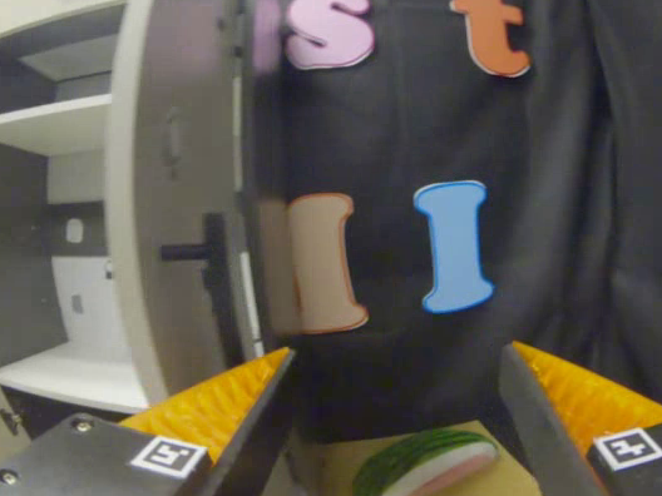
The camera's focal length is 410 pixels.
Input: depth of the spot at pixel (453, 109)
Output: 79.9 cm.
Input: Say the depth of the spot at pixel (596, 144).
Output: 81.8 cm.
Input: Work out how far the spot at pixel (122, 353) is from the camera's viewpoint.
Output: 73.3 cm.
Input: For this image, determine the depth of the spot at pixel (438, 170).
Output: 81.3 cm.
Input: I'd like the distance from the camera to the spot at pixel (463, 252).
Output: 83.7 cm.
Input: Where along the depth axis is the spot at pixel (383, 196), counting from the camera?
Output: 81.0 cm.
Input: Tell me the distance from the camera to the spot at pixel (118, 316).
Output: 74.4 cm.
